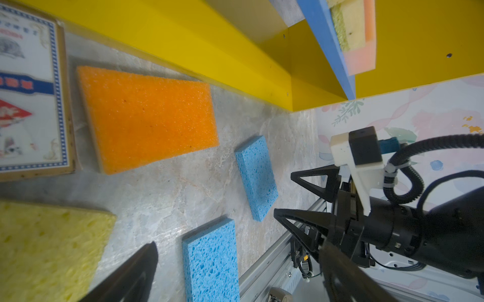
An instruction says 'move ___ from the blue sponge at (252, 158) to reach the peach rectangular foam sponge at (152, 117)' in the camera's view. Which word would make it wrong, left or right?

right

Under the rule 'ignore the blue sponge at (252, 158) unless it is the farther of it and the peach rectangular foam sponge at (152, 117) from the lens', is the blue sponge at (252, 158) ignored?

no

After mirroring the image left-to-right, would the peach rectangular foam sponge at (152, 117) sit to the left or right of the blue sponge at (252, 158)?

right

